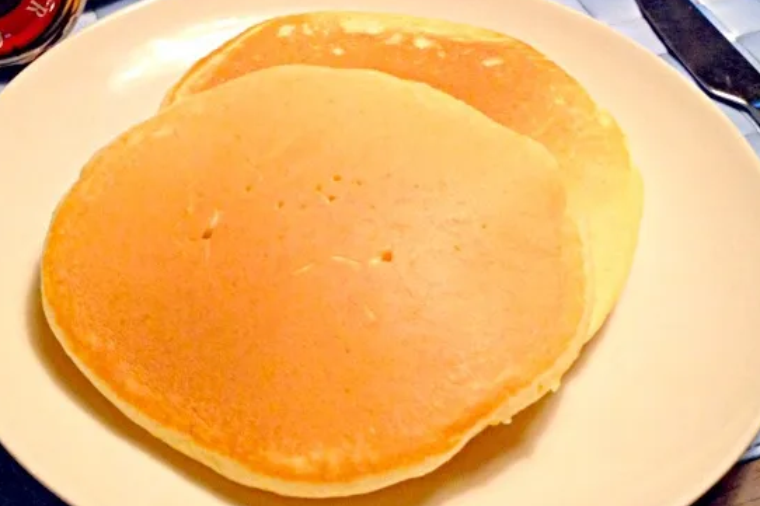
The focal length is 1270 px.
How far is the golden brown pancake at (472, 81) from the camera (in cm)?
39.4
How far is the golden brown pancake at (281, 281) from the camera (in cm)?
33.3
